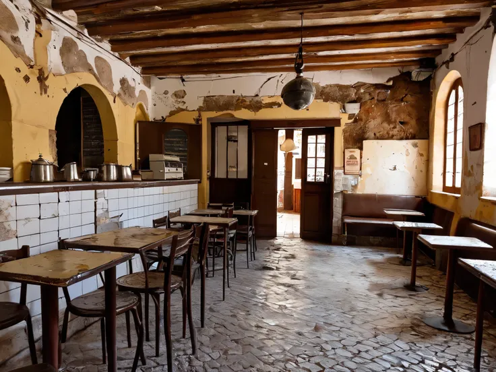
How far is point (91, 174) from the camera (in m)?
4.027
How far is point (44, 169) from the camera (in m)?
3.227
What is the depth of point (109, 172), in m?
4.094
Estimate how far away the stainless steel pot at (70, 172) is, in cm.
365.0
